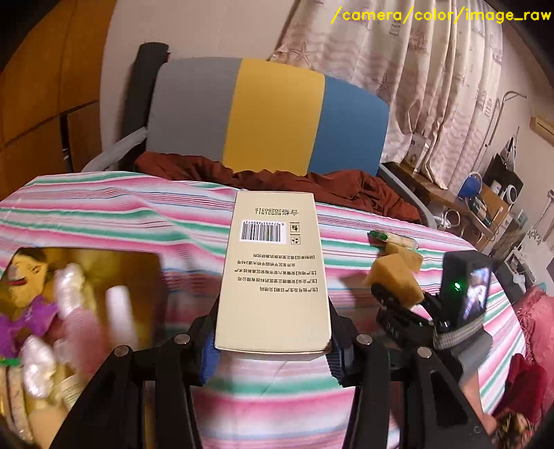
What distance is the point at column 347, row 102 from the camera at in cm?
77.5 cm

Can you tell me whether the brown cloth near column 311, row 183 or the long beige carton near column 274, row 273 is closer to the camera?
the long beige carton

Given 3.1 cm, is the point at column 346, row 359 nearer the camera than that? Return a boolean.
false

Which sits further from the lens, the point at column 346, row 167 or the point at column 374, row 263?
the point at column 346, row 167

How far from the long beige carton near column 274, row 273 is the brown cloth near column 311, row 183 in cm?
41.2 cm

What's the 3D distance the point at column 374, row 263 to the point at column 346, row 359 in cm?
22.3 cm

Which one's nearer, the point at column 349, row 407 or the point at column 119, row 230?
the point at column 349, row 407

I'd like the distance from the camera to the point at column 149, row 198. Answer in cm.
33.3 cm

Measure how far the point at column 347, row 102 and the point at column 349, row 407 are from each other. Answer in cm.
104.4 cm

